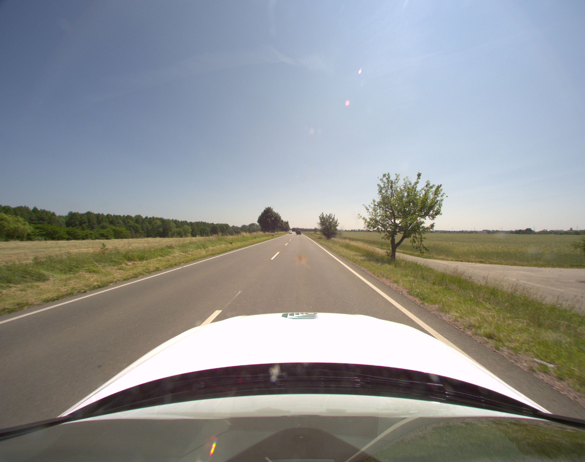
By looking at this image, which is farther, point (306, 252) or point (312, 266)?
point (306, 252)

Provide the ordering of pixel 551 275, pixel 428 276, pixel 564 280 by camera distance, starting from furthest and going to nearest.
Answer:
1. pixel 551 275
2. pixel 564 280
3. pixel 428 276

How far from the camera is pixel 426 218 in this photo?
465 inches

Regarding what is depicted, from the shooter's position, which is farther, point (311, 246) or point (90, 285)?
point (311, 246)

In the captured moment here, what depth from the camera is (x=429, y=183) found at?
38.9ft

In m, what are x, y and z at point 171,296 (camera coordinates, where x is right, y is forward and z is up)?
(-3.04, 5.31, -1.59)

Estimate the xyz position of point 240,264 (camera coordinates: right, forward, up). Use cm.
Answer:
(-270, 1048, -163)

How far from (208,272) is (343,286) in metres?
5.34

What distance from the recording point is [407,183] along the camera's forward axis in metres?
13.5

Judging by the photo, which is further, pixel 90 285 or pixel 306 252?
pixel 306 252

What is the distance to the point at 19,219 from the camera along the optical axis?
5404 centimetres

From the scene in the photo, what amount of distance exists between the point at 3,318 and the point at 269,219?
6127 centimetres

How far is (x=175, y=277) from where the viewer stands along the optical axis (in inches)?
296

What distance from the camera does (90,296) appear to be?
5.32 meters

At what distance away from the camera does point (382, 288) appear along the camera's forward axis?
18.5 feet

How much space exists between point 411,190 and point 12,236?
294 ft

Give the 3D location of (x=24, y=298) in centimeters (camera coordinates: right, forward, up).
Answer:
(-634, 510, -158)

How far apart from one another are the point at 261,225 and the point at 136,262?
5441 centimetres

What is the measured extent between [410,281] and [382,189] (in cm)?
855

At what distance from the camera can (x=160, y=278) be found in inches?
291

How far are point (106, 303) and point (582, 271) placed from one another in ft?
77.4

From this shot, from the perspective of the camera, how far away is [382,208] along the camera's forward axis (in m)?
13.1

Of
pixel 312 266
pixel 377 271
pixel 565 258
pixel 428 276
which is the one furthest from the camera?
pixel 565 258
